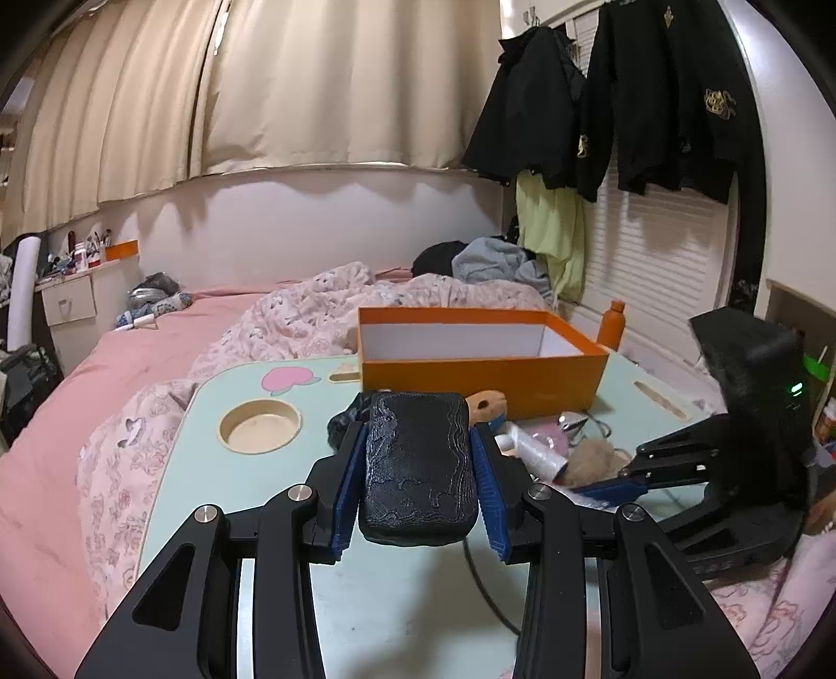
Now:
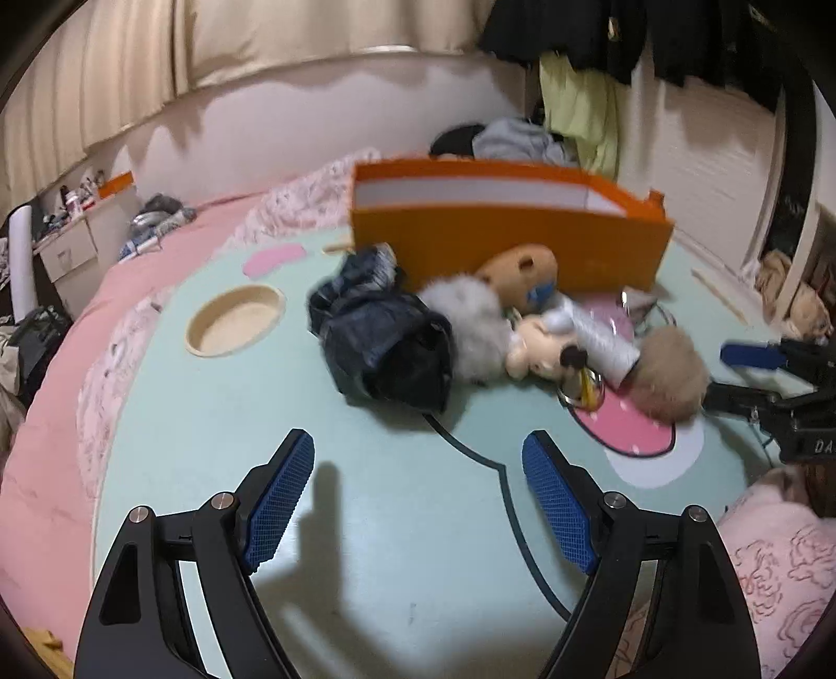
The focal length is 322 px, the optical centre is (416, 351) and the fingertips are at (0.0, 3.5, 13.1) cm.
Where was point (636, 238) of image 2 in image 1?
[578, 371]
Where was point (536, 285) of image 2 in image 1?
[490, 419]
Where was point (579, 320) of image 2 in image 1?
[521, 441]
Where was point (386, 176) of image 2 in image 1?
[385, 320]
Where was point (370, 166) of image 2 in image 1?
[372, 310]
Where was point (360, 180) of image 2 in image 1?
[364, 323]
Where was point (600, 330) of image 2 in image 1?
[537, 447]
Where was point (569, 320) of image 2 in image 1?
[512, 441]
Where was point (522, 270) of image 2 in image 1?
[480, 409]
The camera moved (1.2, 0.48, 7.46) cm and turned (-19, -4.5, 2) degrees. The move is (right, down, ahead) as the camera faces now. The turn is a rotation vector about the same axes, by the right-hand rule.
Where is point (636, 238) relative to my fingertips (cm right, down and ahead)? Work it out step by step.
Match in image 1: (578, 371)
Lens distortion: too large to triangulate
Estimated depth ≈ 18.1 cm
Right of the camera ≈ 15.9 cm
Down from the camera ≈ -8.1 cm
From the fingertips = (right, down, depth) - fingertips = (15.9, -8.1, 18.1) - (0.0, 3.5, 13.1) = (15.9, -11.6, 5.0) cm
Between the fingers? no
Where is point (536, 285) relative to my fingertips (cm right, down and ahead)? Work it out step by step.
Match in image 1: (490, 419)
Lens distortion: too large to triangulate
Estimated depth ≈ 15.4 cm
Right of the camera ≈ 6.1 cm
Down from the camera ≈ -3.3 cm
From the fingertips = (right, down, depth) - fingertips = (6.1, -3.3, 15.4) - (0.0, 3.5, 13.1) = (6.1, -6.8, 2.3) cm
Between the fingers? no
